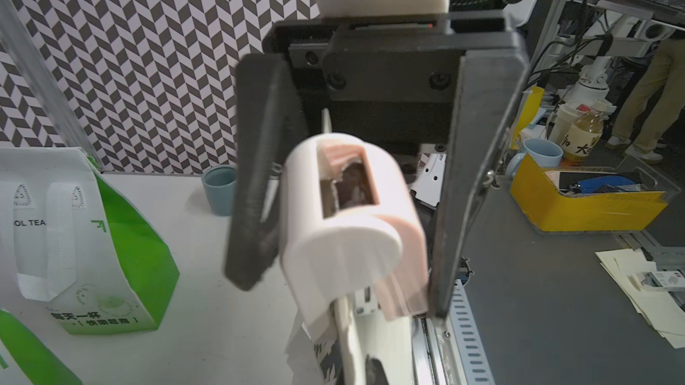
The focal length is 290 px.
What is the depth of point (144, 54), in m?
0.599
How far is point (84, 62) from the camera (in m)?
0.604
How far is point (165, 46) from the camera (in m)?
0.591
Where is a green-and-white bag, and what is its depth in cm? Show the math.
Position in the image: (89, 257)
Opposite edges: (34, 148), (125, 331)
Size in the image = √((125 - 34)² + (331 - 148)²) = 204 px
Real size ≈ 25.3 cm
Depth = focal length · real size / size in the image = 290 · 25.3 / 204 = 36.0 cm
